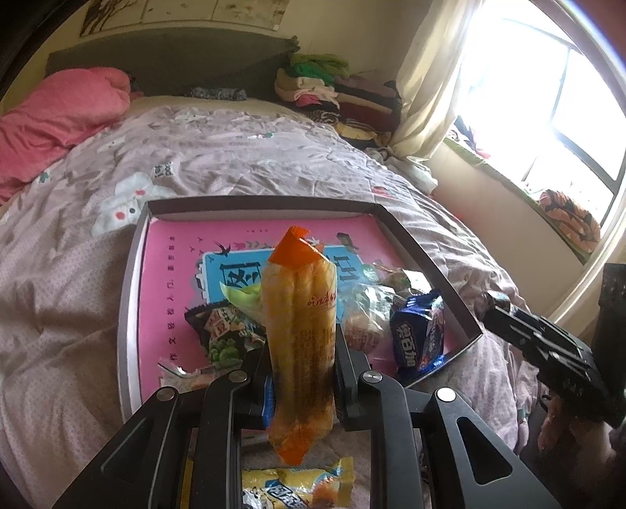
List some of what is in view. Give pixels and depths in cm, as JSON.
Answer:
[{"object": "orange snack pack", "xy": [299, 333], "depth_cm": 8.2}]

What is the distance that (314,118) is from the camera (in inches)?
52.87

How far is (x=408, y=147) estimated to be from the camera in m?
1.437

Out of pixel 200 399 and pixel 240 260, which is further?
pixel 240 260

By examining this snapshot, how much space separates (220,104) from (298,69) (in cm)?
64.2

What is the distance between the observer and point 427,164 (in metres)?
1.597

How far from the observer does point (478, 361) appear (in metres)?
0.203

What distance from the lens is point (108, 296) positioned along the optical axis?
5.47 inches

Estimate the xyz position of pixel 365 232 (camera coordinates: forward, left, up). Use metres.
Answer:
(0.307, -0.074, 0.046)

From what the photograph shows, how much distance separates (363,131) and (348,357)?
182.0cm

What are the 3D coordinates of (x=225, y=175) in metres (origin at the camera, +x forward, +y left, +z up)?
(0.348, 0.130, 0.145)

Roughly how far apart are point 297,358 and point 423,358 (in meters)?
0.129

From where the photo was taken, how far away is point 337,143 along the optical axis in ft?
2.618

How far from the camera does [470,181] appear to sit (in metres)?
1.352

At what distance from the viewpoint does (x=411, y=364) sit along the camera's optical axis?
0.160m

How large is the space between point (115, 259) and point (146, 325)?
7.5 centimetres

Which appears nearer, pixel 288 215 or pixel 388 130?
pixel 288 215

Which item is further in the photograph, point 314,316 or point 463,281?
point 463,281
